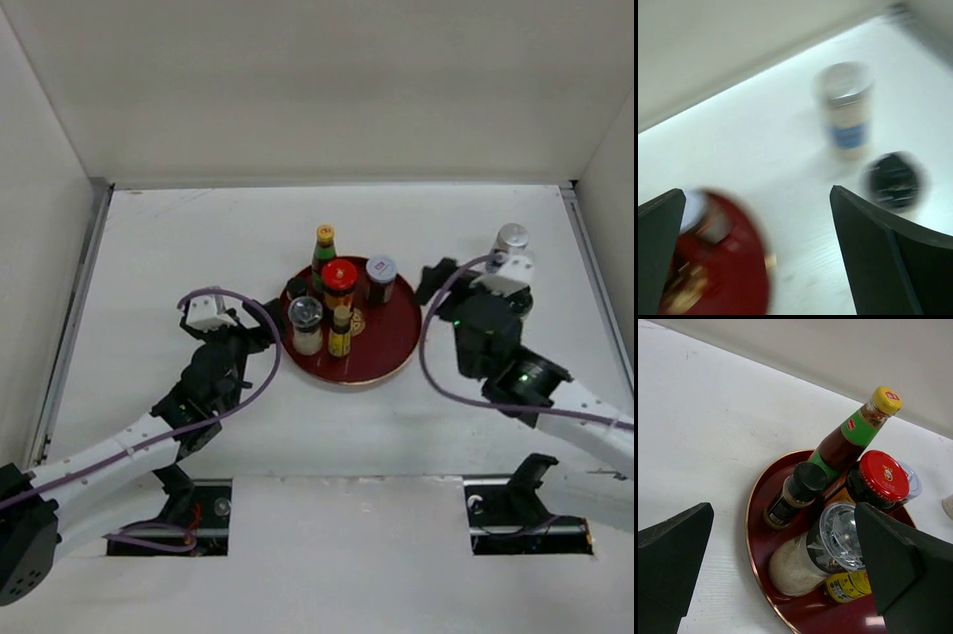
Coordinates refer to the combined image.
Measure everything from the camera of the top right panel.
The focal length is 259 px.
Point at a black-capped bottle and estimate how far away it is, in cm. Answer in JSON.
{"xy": [892, 179], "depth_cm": 25.2}
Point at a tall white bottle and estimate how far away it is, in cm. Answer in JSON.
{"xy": [846, 108], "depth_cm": 30.7}
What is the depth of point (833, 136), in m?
0.379
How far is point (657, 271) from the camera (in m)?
0.111
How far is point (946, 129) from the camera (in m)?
0.383
